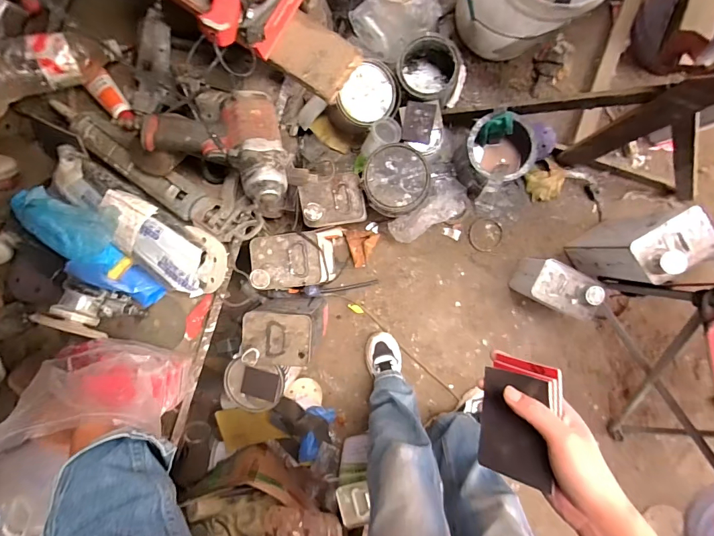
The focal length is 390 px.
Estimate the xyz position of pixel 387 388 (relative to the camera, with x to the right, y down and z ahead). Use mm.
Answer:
(83, 328, 1060)

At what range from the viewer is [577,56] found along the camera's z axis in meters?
1.120

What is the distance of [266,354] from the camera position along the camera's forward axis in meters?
0.922

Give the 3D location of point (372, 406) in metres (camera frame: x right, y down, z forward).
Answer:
(0.042, 0.384, 1.084)

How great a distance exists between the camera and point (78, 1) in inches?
26.30

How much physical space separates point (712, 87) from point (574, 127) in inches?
18.63

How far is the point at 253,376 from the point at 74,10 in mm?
833

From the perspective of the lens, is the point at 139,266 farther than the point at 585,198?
No

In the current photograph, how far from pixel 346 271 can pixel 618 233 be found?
2.593 ft

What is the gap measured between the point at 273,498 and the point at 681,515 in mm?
1216

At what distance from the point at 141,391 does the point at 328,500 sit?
0.831m

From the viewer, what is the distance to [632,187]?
1123 mm

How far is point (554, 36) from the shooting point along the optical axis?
3.670 feet

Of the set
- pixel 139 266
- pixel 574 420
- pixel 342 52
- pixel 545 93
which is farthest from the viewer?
pixel 545 93

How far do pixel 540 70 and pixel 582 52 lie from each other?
0.466 ft

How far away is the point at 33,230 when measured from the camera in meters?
0.632

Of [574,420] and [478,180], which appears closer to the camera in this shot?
[574,420]

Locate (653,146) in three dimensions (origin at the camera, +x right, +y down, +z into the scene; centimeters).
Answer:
(85.0, -34.8, 111.6)

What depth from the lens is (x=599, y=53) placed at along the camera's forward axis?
110.3 cm

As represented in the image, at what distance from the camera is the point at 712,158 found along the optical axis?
1.136 m

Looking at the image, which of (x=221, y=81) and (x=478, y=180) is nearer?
(x=221, y=81)

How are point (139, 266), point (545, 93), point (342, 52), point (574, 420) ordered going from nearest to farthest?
point (574, 420), point (342, 52), point (139, 266), point (545, 93)

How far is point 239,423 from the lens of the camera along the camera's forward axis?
1.172m
